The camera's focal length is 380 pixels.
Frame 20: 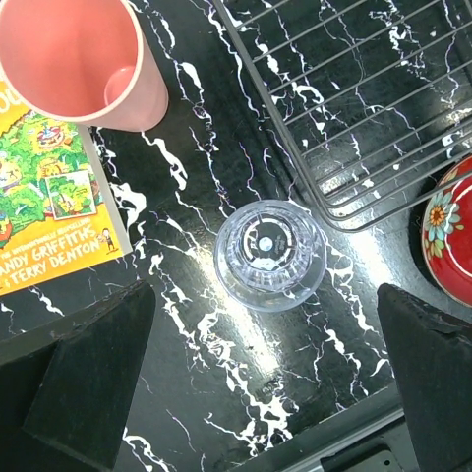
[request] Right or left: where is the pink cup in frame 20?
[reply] left
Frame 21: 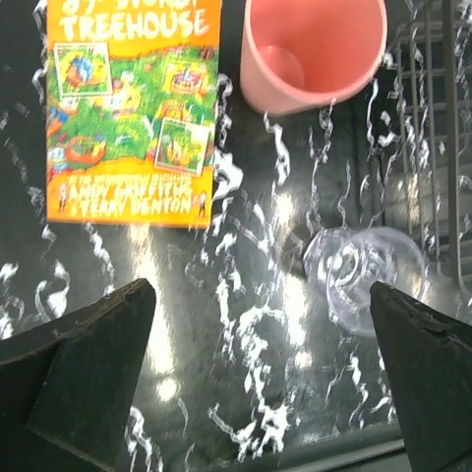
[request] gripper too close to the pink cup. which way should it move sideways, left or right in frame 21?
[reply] left
